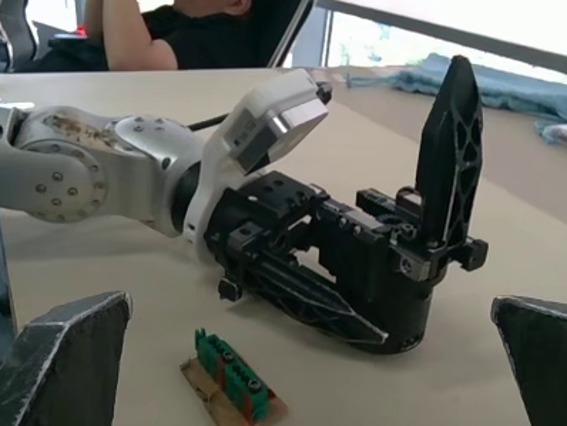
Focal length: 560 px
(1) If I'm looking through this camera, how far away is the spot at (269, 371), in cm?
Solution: About 25.4 cm
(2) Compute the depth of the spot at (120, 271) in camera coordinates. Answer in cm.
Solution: About 31.8 cm
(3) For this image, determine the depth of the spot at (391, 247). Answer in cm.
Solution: About 24.6 cm
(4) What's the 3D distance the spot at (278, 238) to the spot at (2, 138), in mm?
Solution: About 159 mm
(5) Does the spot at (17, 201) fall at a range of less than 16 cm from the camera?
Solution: Nope
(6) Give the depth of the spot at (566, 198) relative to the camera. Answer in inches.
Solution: About 18.9 in
